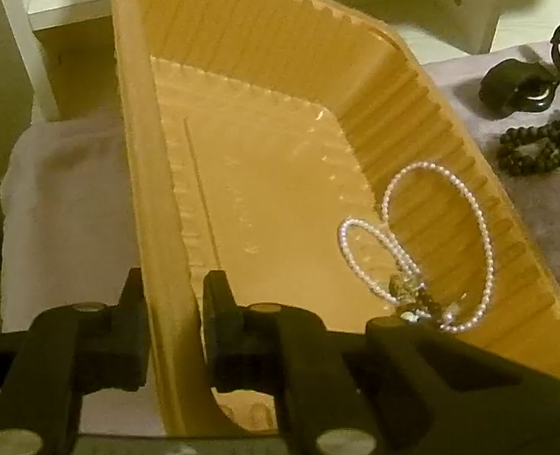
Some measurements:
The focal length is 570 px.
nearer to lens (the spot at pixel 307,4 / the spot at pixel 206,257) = The spot at pixel 206,257
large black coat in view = No
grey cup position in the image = Not in the image
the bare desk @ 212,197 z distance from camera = Not in view
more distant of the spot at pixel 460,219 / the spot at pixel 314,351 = The spot at pixel 460,219
